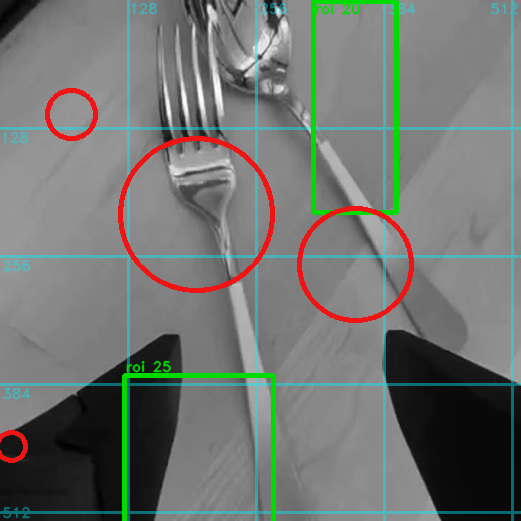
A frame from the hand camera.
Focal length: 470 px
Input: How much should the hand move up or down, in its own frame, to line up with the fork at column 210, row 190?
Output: 2.2 cm up.
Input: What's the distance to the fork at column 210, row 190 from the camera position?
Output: About 17.5 cm.
